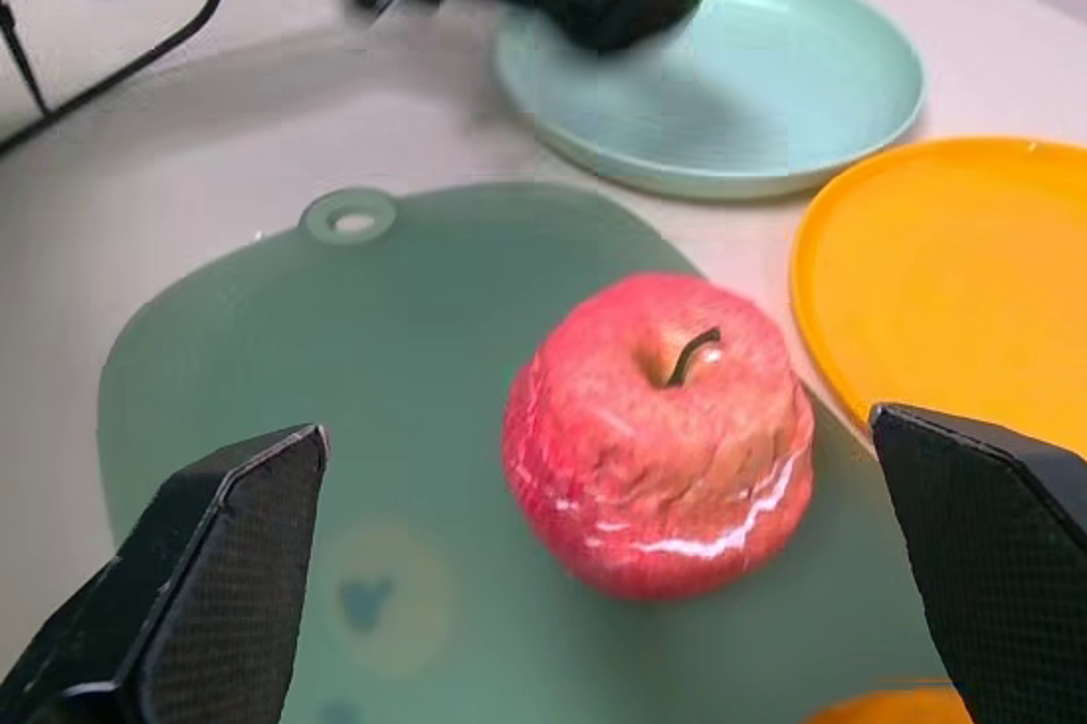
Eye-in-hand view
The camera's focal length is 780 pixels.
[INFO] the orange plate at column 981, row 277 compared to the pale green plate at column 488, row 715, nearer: the pale green plate
